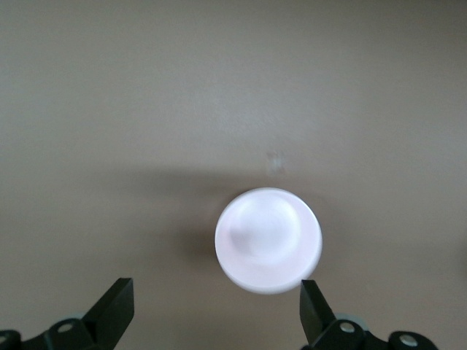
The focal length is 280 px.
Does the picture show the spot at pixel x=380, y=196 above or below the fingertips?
The spot at pixel x=380, y=196 appears above the fingertips in the picture.

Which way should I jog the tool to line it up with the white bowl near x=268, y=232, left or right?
From what I can see, right.

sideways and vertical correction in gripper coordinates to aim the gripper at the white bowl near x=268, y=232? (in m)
Shift 0.051 meters to the right and 0.024 meters down.

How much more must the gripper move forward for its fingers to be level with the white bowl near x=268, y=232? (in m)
0.193 meters in the pointing direction.

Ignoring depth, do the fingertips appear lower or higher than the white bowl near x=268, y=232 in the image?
The fingertips are lower in the image.

